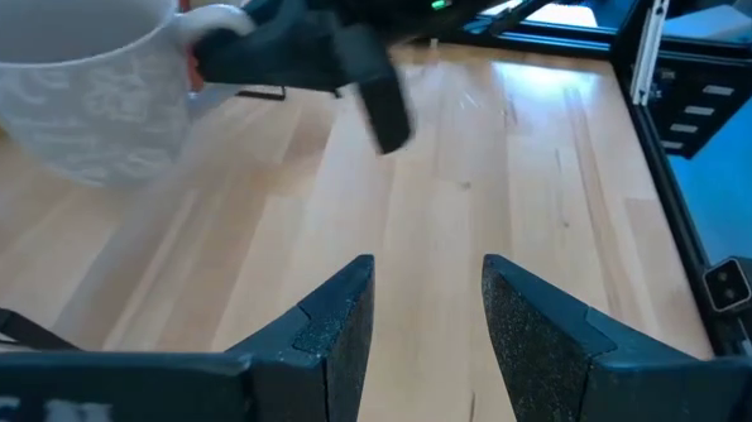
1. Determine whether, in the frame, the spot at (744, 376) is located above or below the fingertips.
Below.
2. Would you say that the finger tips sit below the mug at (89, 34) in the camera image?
Yes.
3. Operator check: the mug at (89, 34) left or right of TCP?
Left.
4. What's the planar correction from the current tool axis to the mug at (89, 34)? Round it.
Left by 19 centimetres; up by 7 centimetres.
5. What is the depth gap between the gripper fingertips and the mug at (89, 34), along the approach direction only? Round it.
16 centimetres.
